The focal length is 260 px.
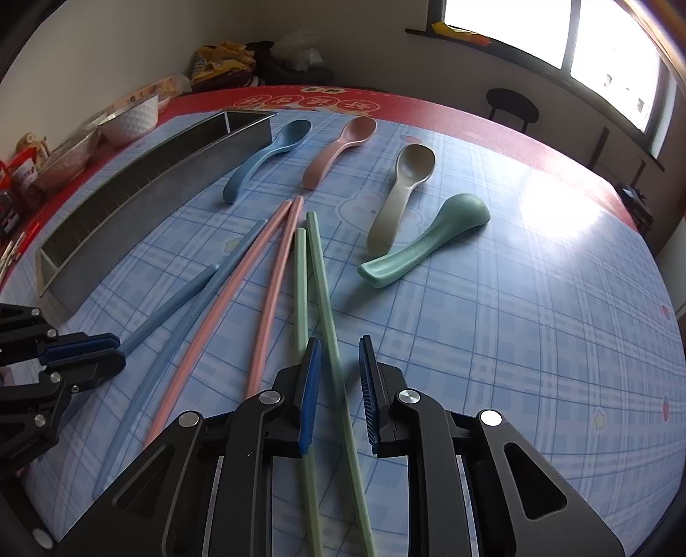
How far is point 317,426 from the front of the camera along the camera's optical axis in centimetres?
10.8

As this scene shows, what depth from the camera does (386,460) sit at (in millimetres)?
98

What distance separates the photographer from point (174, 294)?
142 mm

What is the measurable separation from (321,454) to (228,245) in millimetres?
144

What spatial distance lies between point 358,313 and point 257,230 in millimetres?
91

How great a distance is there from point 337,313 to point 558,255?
0.684ft

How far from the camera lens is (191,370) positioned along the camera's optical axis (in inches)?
4.74

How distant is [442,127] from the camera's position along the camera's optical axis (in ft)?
1.088

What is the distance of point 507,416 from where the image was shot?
4.18 inches

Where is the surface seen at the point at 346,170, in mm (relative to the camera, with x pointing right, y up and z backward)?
(8, 106, -232)

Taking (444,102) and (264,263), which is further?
(444,102)

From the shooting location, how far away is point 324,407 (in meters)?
0.114

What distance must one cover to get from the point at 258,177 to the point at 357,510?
259mm

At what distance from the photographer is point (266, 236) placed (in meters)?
0.171

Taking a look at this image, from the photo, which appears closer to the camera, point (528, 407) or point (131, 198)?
point (528, 407)

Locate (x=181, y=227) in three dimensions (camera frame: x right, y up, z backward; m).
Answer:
(-0.129, 0.047, -0.187)

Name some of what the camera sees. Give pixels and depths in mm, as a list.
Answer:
- green chopstick (326, 291): 149 mm

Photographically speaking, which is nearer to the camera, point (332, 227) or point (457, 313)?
point (457, 313)
